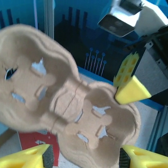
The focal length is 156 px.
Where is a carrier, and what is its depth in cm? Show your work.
Location: (55, 99)
Endpoints: (34, 131), (74, 61)
Size in pixels = √((74 − 34)² + (131 − 61)²) = 81 px
True size ≈ 9.1 cm
Distance from the camera = focal length × true size / size in pixels = 156 × 9.1 / 81 = 17.5 cm
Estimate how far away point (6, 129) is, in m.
0.52
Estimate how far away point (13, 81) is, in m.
0.19
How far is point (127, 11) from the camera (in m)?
0.18
